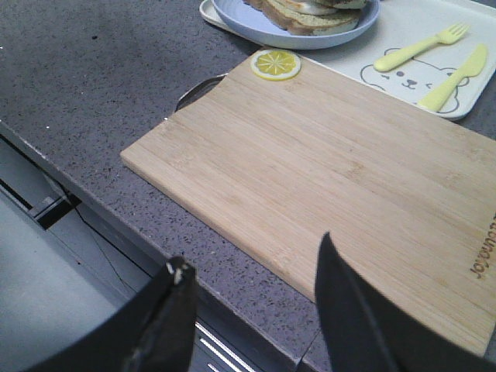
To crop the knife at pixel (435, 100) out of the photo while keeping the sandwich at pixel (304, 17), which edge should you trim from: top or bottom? Bottom.
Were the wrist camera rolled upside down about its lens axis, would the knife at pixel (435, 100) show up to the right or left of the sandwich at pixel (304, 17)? Left.
